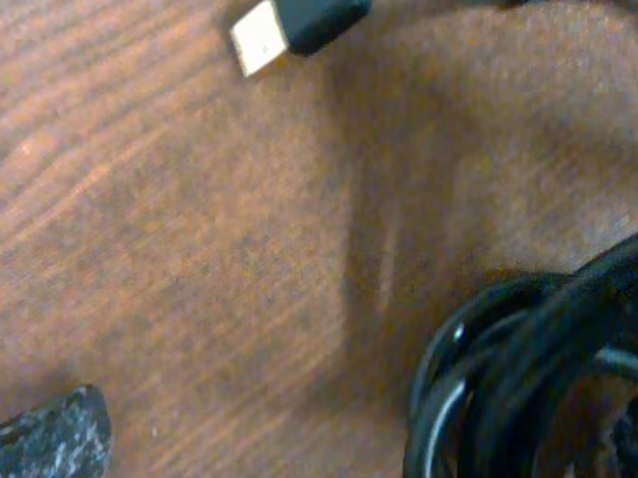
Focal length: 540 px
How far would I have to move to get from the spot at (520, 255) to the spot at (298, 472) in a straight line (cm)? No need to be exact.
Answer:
approx. 6 cm
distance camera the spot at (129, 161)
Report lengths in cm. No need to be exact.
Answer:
approx. 12 cm
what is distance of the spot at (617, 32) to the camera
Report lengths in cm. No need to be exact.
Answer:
approx. 12 cm
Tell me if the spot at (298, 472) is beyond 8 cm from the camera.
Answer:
yep
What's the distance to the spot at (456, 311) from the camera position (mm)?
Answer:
approx. 107 mm
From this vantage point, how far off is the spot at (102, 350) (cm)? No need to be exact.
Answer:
approx. 12 cm
